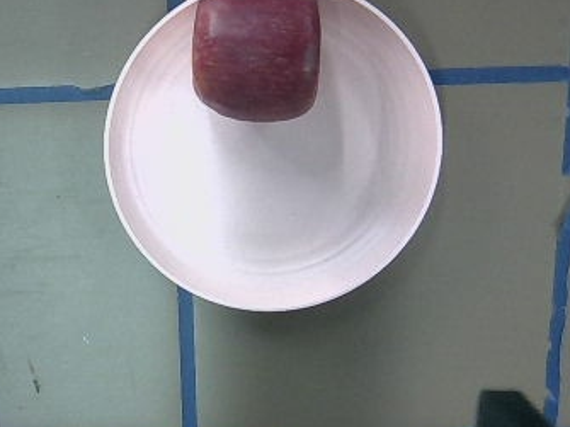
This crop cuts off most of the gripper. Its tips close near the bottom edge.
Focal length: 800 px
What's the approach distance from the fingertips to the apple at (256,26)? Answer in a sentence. Only counting the approach direction, the apple at (256,26) is forward of the fingertip plane by 261 millimetres.
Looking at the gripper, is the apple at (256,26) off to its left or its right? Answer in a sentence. In this image, the apple at (256,26) sits on the gripper's right.
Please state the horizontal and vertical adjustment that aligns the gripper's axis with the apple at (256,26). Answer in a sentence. The alignment correction needed for the apple at (256,26) in gripper coordinates is 22 millimetres to the right and 84 millimetres up.
